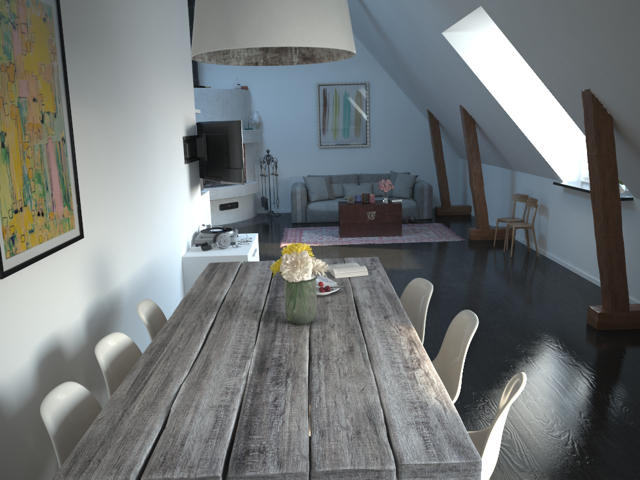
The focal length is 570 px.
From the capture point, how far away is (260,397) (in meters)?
1.90

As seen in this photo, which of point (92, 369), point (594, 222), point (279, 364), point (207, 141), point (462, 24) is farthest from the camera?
point (207, 141)

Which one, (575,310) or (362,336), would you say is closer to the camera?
(362,336)

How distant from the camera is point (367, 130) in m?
10.8

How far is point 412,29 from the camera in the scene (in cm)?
696

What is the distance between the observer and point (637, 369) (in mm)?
3835

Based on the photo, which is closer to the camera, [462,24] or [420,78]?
[462,24]

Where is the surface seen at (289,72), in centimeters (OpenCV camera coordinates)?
(-57, -309, 1057)

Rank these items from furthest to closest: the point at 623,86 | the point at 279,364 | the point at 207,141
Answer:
1. the point at 207,141
2. the point at 623,86
3. the point at 279,364

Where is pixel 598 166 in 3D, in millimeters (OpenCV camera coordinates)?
(2095, -548, 4297)

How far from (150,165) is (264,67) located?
6.77 metres

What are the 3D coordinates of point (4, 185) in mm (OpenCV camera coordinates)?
(-1216, -209, 2203)

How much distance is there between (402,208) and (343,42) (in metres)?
7.70

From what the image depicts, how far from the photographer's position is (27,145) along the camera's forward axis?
239 cm

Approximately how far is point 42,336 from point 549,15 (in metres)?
3.65

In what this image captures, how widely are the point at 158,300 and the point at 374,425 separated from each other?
3064 millimetres

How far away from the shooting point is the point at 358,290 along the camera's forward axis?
10.1ft

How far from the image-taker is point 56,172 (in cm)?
266

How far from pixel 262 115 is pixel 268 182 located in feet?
4.14

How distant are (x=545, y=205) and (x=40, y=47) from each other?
6.00 meters

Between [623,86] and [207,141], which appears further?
[207,141]

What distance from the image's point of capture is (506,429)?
3.14m

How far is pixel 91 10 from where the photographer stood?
322 cm
